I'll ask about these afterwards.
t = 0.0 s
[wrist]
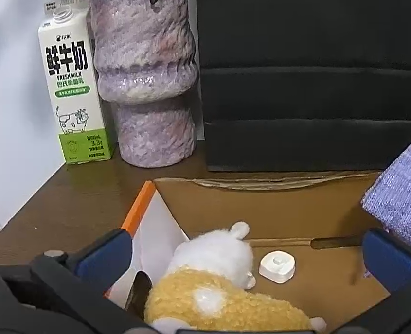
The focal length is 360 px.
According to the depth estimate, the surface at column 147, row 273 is 9.7 inches from the camera.
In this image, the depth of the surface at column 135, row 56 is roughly 15.7 inches.
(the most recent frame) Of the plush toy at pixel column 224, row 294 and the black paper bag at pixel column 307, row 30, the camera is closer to the plush toy.
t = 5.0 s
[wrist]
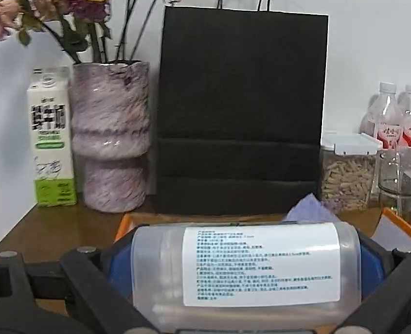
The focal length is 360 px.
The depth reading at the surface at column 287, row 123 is 21.4 inches.
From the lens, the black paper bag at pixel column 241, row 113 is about 21.4 inches away.
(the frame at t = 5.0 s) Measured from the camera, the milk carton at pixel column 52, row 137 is 22.4 inches away.
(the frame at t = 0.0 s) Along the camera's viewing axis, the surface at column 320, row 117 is 16.0 inches out.
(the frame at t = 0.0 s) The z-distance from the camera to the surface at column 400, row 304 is 2.7 inches.
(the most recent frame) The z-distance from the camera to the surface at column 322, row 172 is 22.7 inches.
